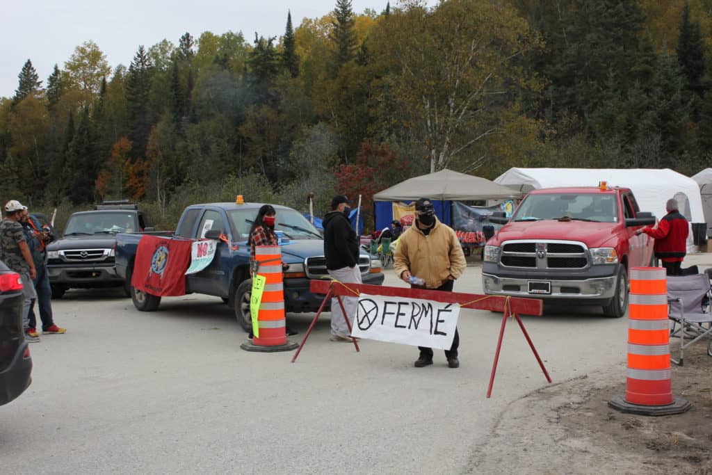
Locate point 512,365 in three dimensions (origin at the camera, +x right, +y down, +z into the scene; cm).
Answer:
(175, 144, 873)

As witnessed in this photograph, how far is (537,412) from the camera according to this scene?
6664mm

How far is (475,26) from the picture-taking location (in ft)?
144

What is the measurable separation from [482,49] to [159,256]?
1372 inches

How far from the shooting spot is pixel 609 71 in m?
67.3

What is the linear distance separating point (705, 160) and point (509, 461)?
57.0 metres

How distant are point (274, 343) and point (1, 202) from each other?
5397cm

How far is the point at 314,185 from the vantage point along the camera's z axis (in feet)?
133

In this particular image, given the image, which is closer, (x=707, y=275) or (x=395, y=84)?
(x=707, y=275)

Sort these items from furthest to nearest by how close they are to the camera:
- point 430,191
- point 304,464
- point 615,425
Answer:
1. point 430,191
2. point 615,425
3. point 304,464

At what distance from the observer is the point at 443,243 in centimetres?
859

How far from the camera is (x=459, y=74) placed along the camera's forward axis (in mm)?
44000

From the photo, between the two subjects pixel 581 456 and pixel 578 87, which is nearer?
pixel 581 456

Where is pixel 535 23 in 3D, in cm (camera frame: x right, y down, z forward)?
(1811, -2160, 7869)

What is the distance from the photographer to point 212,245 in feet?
39.3

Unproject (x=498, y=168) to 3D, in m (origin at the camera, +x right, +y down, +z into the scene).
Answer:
(8.42, -4.08, 46.06)

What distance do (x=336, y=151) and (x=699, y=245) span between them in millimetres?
42191

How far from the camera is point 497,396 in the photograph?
7293 millimetres

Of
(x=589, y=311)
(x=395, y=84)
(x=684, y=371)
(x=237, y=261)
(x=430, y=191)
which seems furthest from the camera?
(x=395, y=84)

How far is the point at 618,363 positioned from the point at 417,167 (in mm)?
35110

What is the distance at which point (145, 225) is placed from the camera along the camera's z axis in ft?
61.5

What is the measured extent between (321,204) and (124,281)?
63.4ft

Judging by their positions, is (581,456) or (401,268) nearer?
(581,456)
